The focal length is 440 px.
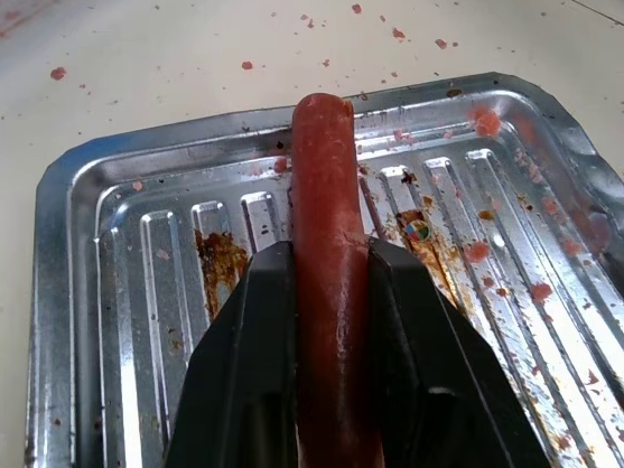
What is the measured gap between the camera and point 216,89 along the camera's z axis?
0.15 metres

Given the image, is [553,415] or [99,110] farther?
[99,110]

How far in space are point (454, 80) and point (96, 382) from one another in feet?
0.44

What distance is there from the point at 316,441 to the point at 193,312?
0.157 ft

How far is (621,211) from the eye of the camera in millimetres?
122

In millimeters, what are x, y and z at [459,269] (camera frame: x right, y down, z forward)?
(40, 10, 121)

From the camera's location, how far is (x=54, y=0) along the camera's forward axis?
0.560 ft

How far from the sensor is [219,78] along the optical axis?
153 mm

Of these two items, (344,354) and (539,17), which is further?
(539,17)

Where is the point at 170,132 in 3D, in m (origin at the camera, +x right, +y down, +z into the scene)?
(-0.040, -0.029, 0.124)

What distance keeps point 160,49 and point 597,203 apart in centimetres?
15.3

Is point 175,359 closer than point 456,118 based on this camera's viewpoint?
Yes

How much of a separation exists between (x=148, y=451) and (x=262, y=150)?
82 mm

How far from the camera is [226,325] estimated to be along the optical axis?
69mm

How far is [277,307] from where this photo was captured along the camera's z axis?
0.231 feet

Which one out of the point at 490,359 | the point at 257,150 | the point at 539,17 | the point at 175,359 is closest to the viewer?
the point at 490,359

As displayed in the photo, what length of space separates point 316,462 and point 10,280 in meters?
0.09

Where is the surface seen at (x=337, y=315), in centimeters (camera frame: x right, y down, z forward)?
(0.5, 1.4, 7.9)

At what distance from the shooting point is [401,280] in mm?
75

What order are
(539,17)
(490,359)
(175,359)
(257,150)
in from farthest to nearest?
(539,17) > (257,150) > (175,359) > (490,359)

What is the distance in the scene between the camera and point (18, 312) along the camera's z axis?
0.11 metres

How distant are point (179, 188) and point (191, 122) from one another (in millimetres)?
20

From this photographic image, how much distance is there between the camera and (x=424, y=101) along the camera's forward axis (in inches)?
5.49
